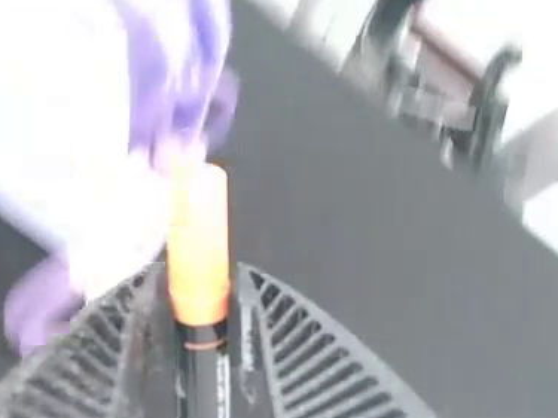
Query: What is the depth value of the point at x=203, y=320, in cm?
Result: ~13.1 cm
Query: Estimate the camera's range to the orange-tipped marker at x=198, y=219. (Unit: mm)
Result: ~126 mm
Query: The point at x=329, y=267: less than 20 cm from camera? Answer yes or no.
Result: no
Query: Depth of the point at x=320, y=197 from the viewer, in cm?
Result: ~39.3 cm
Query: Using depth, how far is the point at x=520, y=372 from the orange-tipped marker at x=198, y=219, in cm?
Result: ~33.4 cm
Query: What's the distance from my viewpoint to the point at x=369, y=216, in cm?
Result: ~40.4 cm
